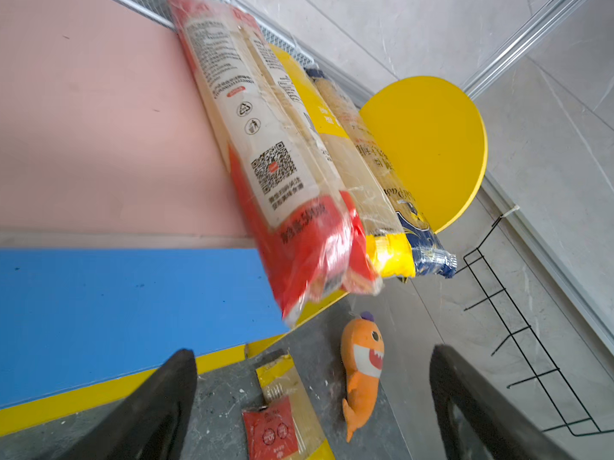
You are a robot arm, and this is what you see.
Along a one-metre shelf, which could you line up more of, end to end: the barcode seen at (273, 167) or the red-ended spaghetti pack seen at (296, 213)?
The barcode
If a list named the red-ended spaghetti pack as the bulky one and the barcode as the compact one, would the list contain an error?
No
